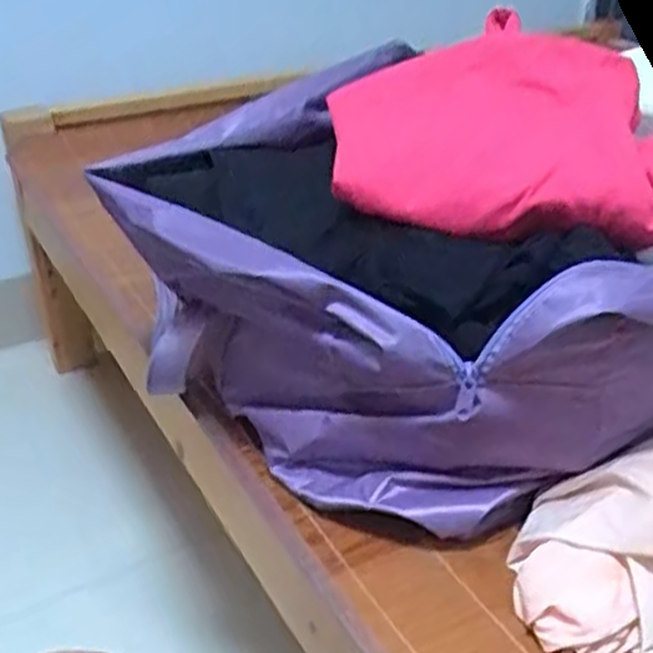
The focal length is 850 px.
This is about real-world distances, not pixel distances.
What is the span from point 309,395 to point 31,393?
1.08 metres

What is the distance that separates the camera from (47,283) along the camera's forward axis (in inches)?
62.68

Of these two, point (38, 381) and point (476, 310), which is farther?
point (38, 381)

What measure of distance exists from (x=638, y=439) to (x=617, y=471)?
0.06 meters

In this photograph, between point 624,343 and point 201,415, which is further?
point 201,415

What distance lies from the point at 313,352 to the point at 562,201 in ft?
0.66

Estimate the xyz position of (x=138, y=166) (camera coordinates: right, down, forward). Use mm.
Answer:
(-149, -127, 674)

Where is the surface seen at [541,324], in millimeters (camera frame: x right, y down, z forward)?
(130, -1, 510)

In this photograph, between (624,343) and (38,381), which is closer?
(624,343)

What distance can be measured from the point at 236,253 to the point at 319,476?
0.571 ft

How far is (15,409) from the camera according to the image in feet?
5.04

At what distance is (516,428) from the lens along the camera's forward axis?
0.56 m

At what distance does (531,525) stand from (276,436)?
19.5cm

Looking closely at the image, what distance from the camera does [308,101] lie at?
73.8 cm

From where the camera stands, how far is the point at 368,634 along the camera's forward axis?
512 mm

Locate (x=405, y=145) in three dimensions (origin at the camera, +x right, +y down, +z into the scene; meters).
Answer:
(0.055, -0.126, 0.590)

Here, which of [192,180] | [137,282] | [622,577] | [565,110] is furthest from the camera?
[137,282]

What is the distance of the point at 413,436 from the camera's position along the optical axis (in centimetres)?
57.5

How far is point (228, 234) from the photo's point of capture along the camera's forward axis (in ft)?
1.90

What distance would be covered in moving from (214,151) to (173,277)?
0.364 feet

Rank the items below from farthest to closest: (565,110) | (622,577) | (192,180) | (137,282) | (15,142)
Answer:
(15,142) > (137,282) > (192,180) > (565,110) > (622,577)

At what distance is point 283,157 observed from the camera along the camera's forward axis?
697 mm

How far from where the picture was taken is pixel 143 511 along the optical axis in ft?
4.52
